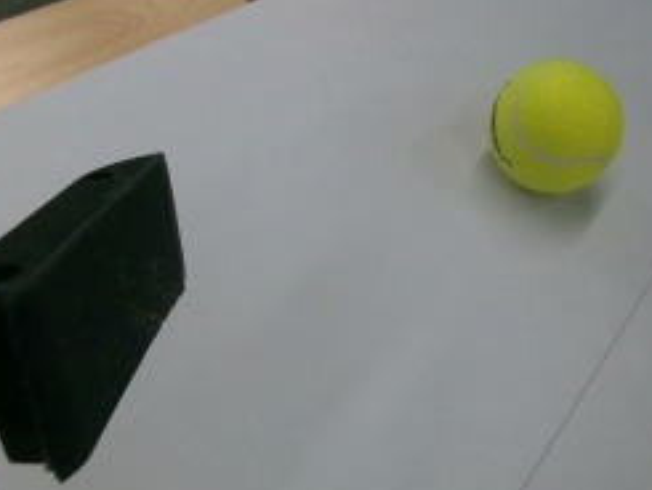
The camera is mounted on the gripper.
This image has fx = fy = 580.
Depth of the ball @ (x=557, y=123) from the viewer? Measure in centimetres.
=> about 25.4 centimeters
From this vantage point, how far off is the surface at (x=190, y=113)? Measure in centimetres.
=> about 32.1 centimeters
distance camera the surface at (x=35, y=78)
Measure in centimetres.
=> about 36.4 centimeters
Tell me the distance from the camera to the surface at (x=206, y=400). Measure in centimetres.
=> about 22.3 centimeters
